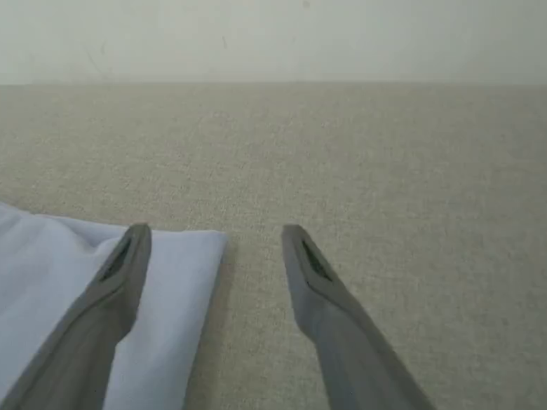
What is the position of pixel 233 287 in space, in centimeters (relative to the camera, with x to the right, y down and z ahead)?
(-2.4, 4.8, 20.5)

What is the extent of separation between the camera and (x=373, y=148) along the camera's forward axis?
11.42 inches

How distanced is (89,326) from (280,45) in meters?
0.526

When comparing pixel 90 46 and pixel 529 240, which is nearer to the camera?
pixel 529 240

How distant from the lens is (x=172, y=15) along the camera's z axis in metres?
0.510

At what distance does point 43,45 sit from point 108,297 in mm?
734

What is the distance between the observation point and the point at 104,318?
69 millimetres

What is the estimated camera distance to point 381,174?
267 millimetres

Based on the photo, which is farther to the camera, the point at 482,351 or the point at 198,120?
the point at 198,120

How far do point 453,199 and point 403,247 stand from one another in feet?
0.186

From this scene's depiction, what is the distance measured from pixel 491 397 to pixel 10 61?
88.0 centimetres

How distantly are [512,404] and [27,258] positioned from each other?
0.891 ft

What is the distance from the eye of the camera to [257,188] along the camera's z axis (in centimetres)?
26.0

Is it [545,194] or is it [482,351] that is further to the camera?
[545,194]

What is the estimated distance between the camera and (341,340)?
7.4 centimetres

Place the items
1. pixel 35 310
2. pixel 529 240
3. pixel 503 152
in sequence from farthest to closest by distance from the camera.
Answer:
pixel 503 152 > pixel 529 240 > pixel 35 310

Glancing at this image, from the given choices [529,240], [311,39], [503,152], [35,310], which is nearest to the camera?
[35,310]

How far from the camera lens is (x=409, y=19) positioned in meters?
0.465

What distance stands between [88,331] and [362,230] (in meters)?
0.190

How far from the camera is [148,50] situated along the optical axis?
56.3cm

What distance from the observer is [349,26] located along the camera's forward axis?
19.04 inches

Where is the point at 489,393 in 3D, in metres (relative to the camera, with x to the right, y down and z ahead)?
(0.097, 0.085, 0.173)

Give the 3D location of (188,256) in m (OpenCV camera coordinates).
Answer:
(-0.051, 0.032, 0.207)
